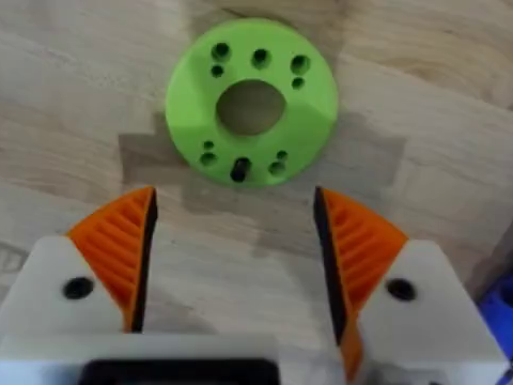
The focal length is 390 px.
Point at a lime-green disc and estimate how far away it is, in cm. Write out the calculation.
Position in the image: (252, 49)
Edge pixels: (204, 173), (297, 34)
Span in the image = sqrt((297 - 204)**2 + (173 - 34)**2) = 167 px
True span ~ 8.6 cm
Depth = focal length * true span / span in the image = 390 * 8.6 / 167 = 20.1 cm
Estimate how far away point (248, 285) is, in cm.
29.0
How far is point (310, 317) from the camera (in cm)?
30.9
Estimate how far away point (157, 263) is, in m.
0.28
